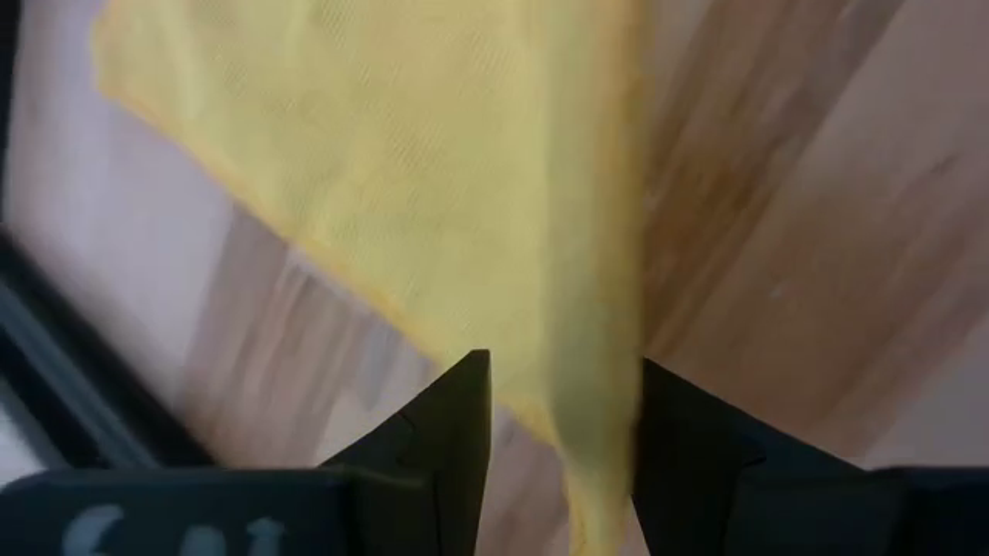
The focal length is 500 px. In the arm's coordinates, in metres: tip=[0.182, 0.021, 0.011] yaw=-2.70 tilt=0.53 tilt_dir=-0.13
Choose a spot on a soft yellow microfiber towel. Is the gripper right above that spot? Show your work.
Soft yellow microfiber towel: at (413, 125)
Going straight down, the gripper lands at: (581, 348)
Error right in the picture: about -0.052 m
Error up in the picture: about 0.063 m
Picture right, in the arm's axes = (cos(yaw), sin(yaw)) = (cos(-2.70), sin(-2.70)) = (-0.904, -0.427)
Picture up, in the arm's axes = (-sin(yaw), cos(yaw)) = (0.427, -0.904)
Move = error right * picture right + error up * picture up = -0.052 * (-0.904, -0.427) + 0.063 * (0.427, -0.904) = (0.074, -0.035) m
New position = tip + move = (0.182, 0.021) + (0.074, -0.035) = (0.256, -0.014) m
Length of the move = sqrt(0.074^2 + (-0.035)^2) = 0.082 m
Lined up (within 0.02 m)? 0.082 >= 0.02, so no
